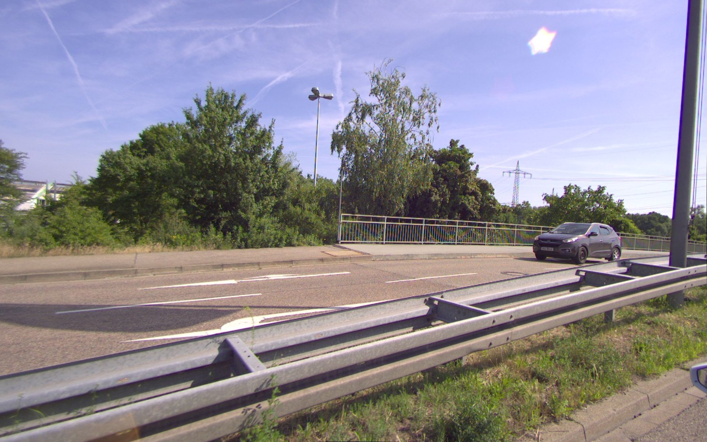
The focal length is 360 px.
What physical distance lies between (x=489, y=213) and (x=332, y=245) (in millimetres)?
11585

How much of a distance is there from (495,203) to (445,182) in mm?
3932

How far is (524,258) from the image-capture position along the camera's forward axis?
1370 cm

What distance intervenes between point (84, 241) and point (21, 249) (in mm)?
1399

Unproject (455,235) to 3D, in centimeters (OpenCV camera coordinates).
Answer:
(528, 58, 1928)

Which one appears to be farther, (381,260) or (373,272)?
(381,260)

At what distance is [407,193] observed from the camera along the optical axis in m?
17.3

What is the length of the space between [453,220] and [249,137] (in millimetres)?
11392

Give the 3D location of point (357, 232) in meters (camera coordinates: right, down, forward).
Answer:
(0.06, 0.41, 16.69)

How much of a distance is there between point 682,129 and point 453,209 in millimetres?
13920

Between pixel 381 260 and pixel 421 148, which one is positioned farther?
pixel 421 148

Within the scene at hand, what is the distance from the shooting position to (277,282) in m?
7.85

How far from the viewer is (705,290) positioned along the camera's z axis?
245 inches

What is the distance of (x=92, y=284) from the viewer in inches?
288

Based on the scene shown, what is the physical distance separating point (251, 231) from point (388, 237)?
26.8ft

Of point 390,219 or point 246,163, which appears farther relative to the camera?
point 390,219

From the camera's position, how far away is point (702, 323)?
4818mm

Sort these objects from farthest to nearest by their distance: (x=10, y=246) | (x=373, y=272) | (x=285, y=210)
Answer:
(x=285, y=210) → (x=10, y=246) → (x=373, y=272)

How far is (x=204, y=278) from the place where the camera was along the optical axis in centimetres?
820

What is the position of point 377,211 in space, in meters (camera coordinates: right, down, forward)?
(1.00, -0.57, 17.41)

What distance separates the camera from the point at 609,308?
193 inches

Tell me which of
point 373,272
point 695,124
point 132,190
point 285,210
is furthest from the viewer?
point 285,210

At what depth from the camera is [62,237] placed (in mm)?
10706
